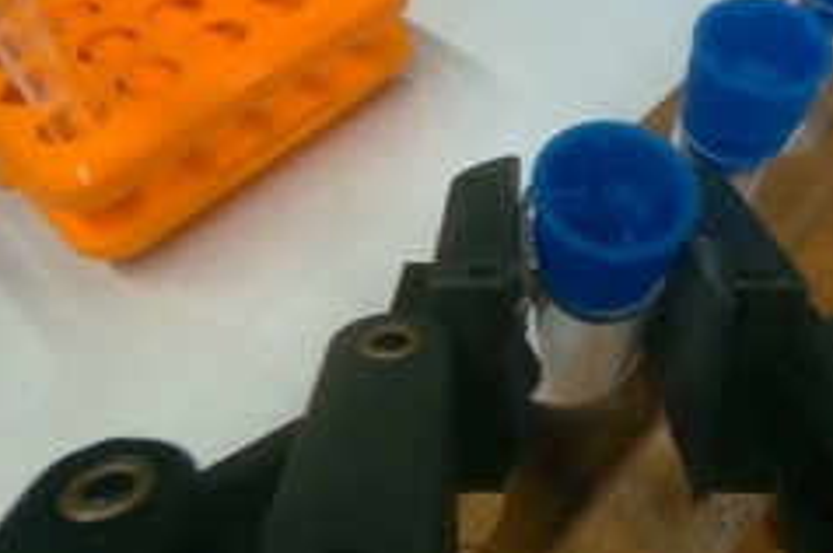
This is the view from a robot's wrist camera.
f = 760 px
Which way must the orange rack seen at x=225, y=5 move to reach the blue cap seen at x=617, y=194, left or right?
right
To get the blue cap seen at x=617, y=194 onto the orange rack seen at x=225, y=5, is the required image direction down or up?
up
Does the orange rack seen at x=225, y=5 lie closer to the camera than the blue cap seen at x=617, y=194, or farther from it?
farther
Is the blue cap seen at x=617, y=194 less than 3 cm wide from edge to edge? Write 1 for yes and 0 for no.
1
